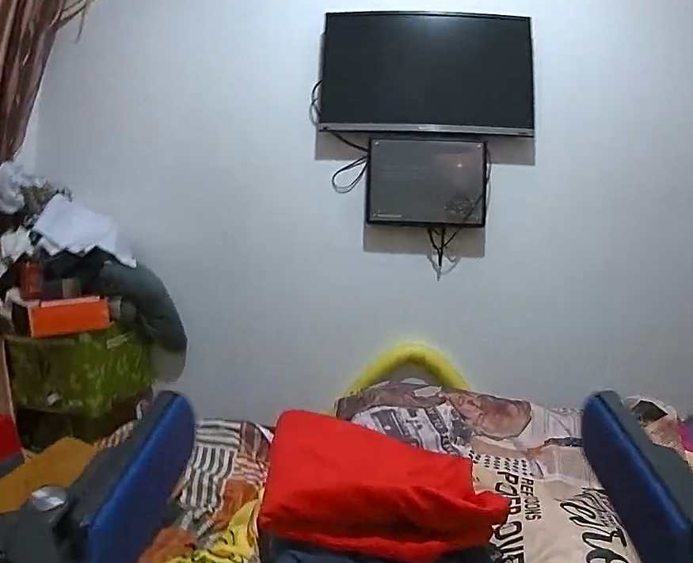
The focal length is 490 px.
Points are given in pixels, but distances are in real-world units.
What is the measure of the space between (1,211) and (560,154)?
211.8 cm

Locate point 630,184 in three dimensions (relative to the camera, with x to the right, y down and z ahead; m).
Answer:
(0.992, -0.335, 1.478)

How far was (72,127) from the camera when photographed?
5.713 feet

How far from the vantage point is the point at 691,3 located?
1324 mm

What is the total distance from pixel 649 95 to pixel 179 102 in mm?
1743

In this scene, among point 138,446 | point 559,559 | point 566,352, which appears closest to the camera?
point 138,446

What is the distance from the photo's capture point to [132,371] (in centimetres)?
162.0

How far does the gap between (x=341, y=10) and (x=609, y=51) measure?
3.225 feet

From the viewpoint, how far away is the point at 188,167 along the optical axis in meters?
1.692

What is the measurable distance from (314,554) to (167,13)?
1.917 meters

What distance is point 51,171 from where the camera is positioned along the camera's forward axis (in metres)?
1.779

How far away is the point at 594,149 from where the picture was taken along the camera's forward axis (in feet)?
4.862

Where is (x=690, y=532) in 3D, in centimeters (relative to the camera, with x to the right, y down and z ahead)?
(6.1, 4.7, 6.4)

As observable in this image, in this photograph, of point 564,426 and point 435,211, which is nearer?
point 564,426

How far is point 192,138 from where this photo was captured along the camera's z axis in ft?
5.500

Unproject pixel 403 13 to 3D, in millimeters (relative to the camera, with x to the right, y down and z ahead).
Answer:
(178, -900, 1454)

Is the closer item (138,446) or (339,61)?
(138,446)

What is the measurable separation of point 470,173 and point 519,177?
0.194 meters

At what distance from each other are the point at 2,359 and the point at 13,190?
25.71 inches

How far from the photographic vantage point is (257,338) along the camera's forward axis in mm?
1742

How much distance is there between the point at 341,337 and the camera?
170.0 cm

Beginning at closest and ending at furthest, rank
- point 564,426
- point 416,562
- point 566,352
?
point 416,562, point 564,426, point 566,352

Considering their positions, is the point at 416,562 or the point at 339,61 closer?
the point at 416,562
